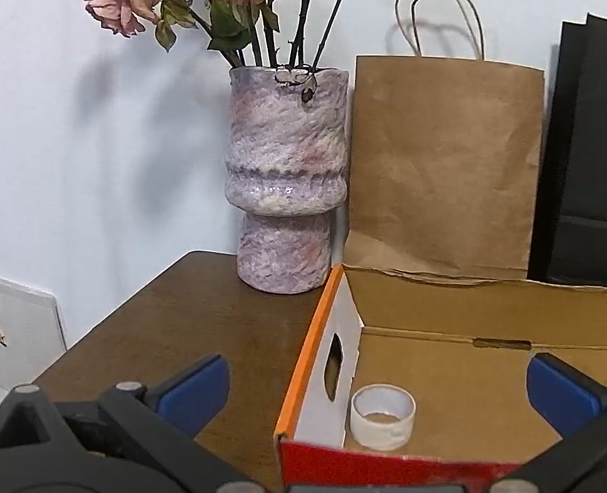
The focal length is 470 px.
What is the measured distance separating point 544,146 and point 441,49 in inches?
6.43

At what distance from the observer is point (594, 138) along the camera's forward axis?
14.43 inches

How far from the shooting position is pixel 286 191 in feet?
1.50

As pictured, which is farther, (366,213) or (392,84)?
(366,213)

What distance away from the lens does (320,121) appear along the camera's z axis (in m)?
0.45

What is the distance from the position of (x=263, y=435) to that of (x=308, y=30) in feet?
1.45

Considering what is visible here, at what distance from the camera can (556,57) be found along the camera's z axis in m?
0.44

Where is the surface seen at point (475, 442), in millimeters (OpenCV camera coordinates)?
(120, 143, 298)

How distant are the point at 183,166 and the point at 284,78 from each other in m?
0.26

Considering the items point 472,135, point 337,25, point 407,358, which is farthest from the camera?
point 337,25

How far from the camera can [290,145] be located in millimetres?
443

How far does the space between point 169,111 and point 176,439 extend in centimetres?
59.7

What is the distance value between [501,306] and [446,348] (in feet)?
0.21

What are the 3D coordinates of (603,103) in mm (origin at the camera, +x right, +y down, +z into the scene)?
(274, -136, 354)

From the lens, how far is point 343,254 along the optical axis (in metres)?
0.53

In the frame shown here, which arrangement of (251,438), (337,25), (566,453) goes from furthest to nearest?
(337,25), (251,438), (566,453)

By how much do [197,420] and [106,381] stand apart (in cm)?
28.7

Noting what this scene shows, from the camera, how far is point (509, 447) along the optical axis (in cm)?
29.0

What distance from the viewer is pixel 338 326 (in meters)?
0.36

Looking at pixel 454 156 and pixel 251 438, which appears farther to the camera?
pixel 454 156

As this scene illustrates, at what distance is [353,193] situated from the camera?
20.50 inches

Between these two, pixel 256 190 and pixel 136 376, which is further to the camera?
pixel 256 190

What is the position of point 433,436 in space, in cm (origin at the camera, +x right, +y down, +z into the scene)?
(9.0, 13.8, 30.8)
